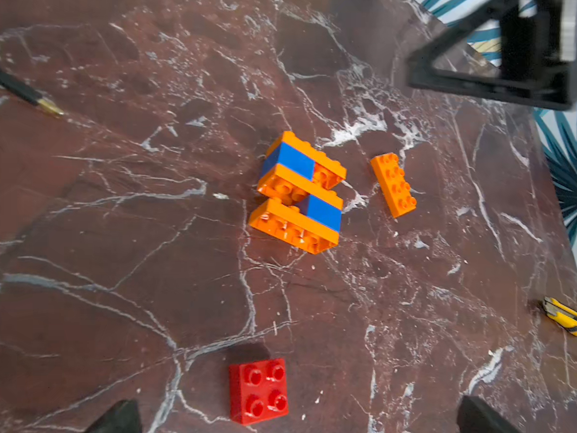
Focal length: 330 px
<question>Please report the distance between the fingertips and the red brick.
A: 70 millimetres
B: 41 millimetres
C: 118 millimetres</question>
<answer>C: 118 millimetres</answer>
